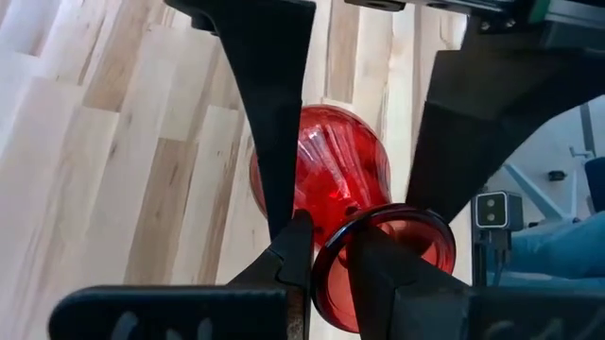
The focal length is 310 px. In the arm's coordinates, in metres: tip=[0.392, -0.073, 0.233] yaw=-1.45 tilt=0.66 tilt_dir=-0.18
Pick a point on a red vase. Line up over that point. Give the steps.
Red vase: pixel (341, 183)
Spot straight below the gripper: (265, 250)
Offset right in the picture ≈ 0.005 m
Offset up in the picture ≈ 0.018 m
Picture right, in the arm's axes = (cos(yaw), sin(yaw)) = (cos(-1.45), sin(-1.45)) = (0.121, -0.993)
Picture up, in the arm's axes = (-sin(yaw), cos(yaw)) = (0.993, 0.121)
Move = offset right * picture right + offset up * picture up = 0.005 * (0.121, -0.993) + 0.018 * (0.993, 0.121) = (0.018, -0.003) m
New position = tip + move = (0.392, -0.073) + (0.018, -0.003) = (0.410, -0.076) m
Distance to move = sqrt(0.018^2 + (-0.003)^2) = 0.018 m
Lined up before moving (within 0.02 m)? 0.018 < 0.02, so yes
